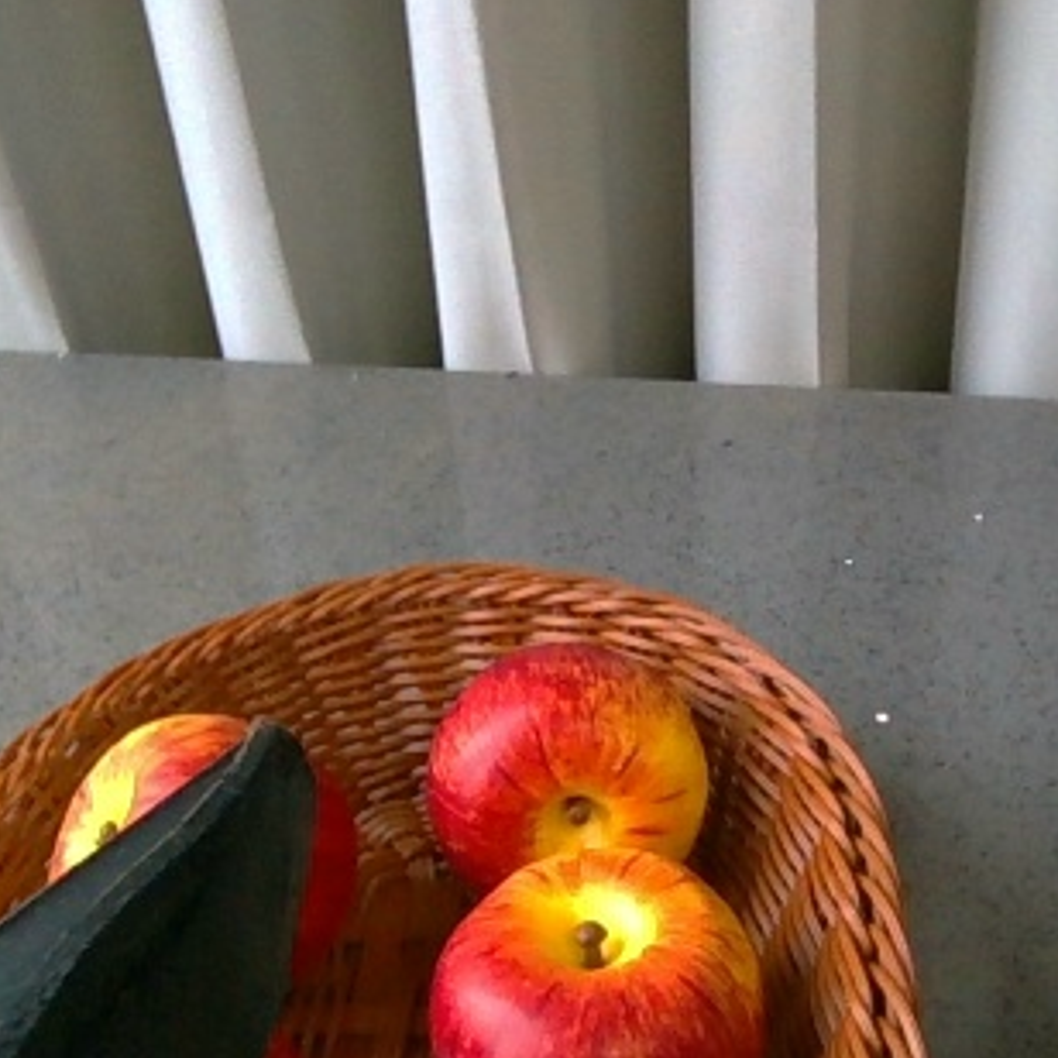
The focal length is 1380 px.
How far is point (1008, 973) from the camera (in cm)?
38.5
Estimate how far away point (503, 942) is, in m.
0.28
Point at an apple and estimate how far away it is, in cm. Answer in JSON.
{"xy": [599, 984], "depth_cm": 27.5}
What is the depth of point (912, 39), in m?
0.63
